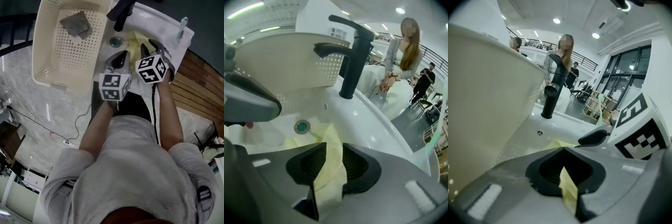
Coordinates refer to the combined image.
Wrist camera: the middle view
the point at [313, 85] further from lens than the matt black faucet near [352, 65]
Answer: Yes
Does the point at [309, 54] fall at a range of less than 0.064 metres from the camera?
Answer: No
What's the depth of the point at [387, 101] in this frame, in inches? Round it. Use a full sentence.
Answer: From the lens, the point at [387, 101] is about 17 inches away.
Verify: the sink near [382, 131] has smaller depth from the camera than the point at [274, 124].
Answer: Yes
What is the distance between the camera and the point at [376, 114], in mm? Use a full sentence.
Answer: Seen from the camera, the point at [376, 114] lies at a depth of 162 millimetres.
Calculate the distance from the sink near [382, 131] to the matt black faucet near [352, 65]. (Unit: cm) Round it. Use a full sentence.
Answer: Between the sink near [382, 131] and the matt black faucet near [352, 65], the distance is 16 centimetres.
